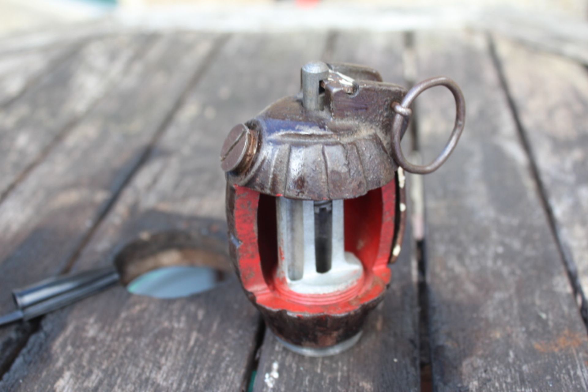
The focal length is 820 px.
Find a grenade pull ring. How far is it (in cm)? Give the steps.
Location: (407, 114)
Endpoints: (407, 170), (446, 77)
Size in the image = sqrt((446 - 407)**2 + (170 - 77)**2) = 101 px
True size ~ 3.3 cm
Distance from the camera = focal length * true size / size in the image = 820 * 3.3 / 101 = 26.8 cm
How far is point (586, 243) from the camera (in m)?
0.358
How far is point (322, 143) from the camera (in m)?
0.265
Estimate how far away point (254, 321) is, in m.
0.324
